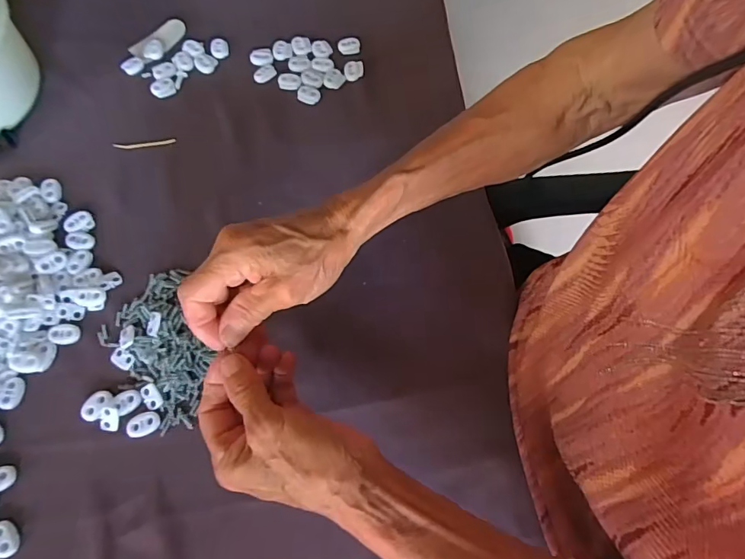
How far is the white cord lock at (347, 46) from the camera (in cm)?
47.5
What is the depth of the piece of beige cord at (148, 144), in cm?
42.6
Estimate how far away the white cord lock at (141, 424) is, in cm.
33.0
